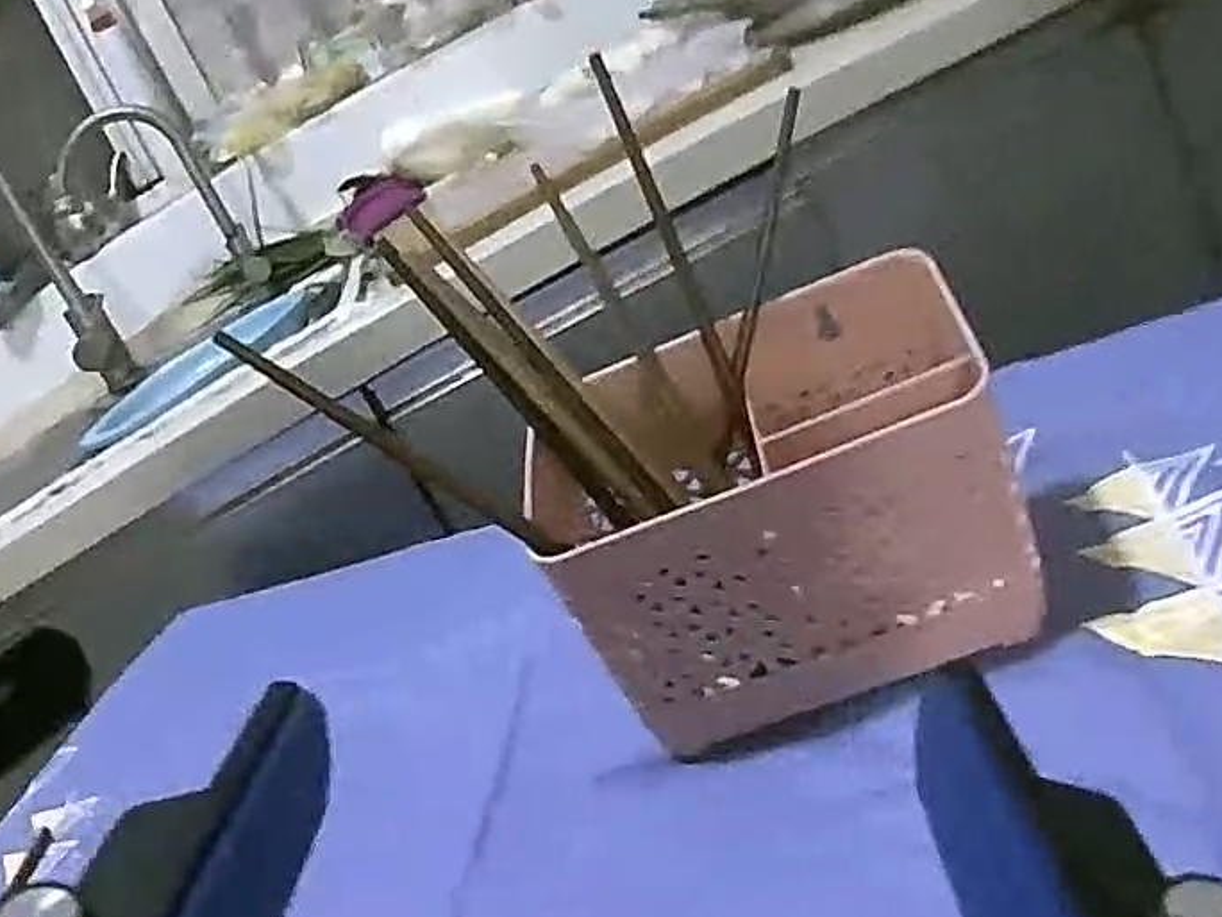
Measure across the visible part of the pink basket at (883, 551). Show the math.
Actual span ≈ 15.4 cm
Edge pixels: (553, 585), (1001, 431)
Apparent span = √((1001 − 553)² + (585 − 431)²) = 474 px
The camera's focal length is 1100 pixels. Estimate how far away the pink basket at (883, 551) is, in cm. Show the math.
Distance = focal length × actual span ÷ apparent span = 1100 × 15.4 ÷ 474 = 35.7 cm
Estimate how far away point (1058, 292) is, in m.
0.932
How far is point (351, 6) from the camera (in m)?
1.454
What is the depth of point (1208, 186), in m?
0.898
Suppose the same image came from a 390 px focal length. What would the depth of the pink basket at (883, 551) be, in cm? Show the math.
Distance = focal length × actual span ÷ apparent span = 390 × 15.4 ÷ 474 = 12.7 cm
